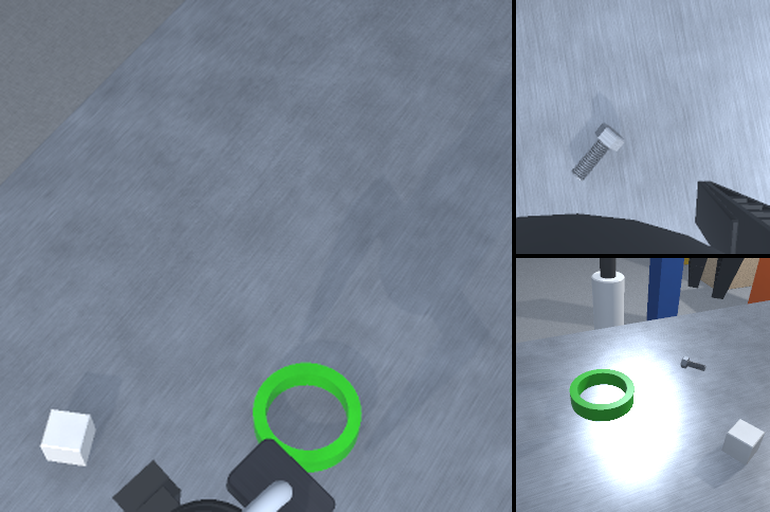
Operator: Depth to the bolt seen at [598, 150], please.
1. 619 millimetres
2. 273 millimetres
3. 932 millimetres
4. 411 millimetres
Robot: 2
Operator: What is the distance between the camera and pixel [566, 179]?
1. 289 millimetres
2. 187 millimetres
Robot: 1
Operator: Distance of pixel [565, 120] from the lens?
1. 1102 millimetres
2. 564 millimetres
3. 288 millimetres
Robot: 3
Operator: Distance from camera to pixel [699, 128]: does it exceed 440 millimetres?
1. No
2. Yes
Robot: 1
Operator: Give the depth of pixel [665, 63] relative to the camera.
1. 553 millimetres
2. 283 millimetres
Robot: 2
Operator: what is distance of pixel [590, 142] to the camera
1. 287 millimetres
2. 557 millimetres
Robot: 1
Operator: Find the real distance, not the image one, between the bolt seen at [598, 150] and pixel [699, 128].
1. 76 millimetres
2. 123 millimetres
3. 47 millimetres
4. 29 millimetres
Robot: 1
